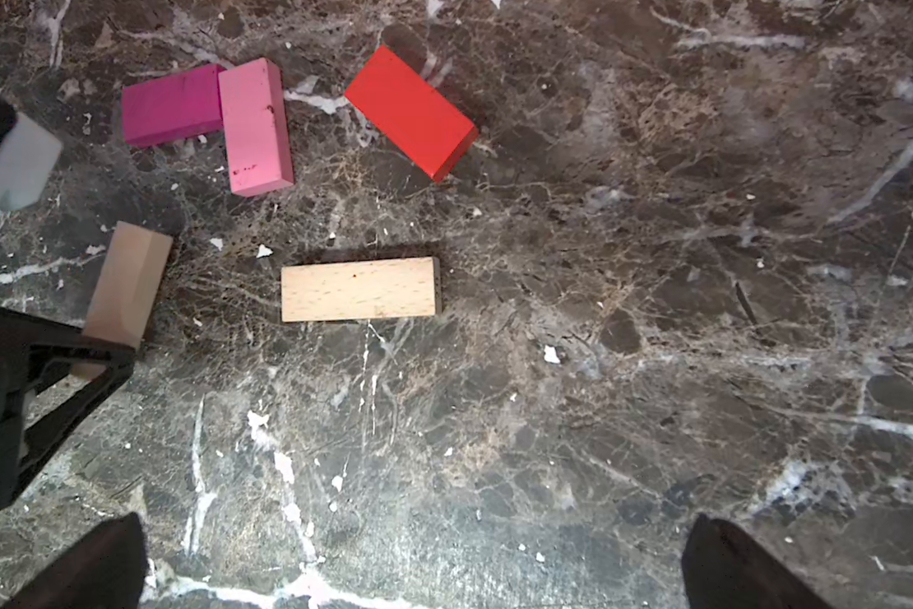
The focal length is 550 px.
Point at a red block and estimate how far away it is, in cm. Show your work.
Position in the image: (410, 111)
Opposite edges: (361, 70), (461, 158)
Size in pixels = √((461 − 361)² + (158 − 70)²) = 133 px
Actual size ≈ 6.3 cm
Distance from the camera = focal length × actual size ÷ size in pixels = 550 × 6.3 ÷ 133 = 26.1 cm
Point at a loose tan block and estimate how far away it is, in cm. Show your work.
Position in the image: (360, 288)
Opposite edges: (281, 293), (437, 286)
Size in pixels = √((437 − 281)² + (293 − 286)²) = 156 px
Actual size ≈ 7.6 cm
Distance from the camera = focal length × actual size ÷ size in pixels = 550 × 7.6 ÷ 156 = 26.8 cm
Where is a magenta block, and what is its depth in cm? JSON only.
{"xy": [171, 103], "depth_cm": 29.3}
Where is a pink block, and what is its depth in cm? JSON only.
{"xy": [257, 123], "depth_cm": 27.8}
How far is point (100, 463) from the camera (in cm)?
30.0
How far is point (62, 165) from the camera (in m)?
0.327
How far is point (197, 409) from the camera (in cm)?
28.7
